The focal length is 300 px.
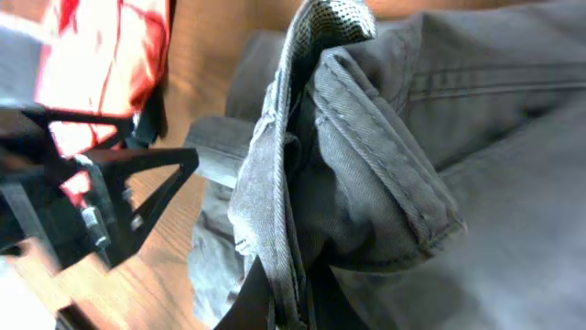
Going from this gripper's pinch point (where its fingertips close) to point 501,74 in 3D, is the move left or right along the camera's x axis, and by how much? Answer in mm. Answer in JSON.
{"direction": "right", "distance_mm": 145}

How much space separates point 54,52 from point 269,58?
0.342 metres

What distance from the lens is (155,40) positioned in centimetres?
33.1

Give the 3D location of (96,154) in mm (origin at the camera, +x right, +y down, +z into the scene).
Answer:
(-103, -5, 157)

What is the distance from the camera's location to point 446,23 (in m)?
0.207

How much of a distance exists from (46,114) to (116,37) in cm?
18.9

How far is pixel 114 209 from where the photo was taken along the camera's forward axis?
0.505 feet

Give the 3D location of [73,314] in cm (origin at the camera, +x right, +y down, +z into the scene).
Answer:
(-34.9, 24.3, 47.4)

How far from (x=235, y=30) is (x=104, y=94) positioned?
190 millimetres

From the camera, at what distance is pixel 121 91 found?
0.349m

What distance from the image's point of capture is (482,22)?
200mm

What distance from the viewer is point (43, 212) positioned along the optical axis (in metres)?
0.145

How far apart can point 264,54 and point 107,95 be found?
0.213 metres

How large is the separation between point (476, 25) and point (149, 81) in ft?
1.038

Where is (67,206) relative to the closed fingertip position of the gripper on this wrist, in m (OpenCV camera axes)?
(-0.116, -0.012, 0.059)

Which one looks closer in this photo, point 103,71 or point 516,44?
point 516,44

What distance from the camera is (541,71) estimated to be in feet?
0.633

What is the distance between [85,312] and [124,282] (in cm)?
12.3

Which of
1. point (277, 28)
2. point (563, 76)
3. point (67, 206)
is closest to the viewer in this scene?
point (67, 206)

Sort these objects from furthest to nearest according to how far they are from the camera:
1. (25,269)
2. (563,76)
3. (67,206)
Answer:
1. (25,269)
2. (563,76)
3. (67,206)

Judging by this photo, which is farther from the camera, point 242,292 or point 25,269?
point 25,269

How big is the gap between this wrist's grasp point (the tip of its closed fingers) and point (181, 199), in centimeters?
28.4

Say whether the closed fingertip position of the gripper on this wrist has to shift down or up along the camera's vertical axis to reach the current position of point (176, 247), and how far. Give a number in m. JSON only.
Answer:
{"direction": "down", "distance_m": 0.065}

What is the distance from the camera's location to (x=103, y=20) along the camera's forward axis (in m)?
0.365

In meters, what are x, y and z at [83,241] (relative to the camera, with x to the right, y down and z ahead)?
(-0.115, 0.043, 0.163)

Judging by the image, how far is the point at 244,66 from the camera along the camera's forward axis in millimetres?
298

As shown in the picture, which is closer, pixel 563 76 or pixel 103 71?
pixel 563 76
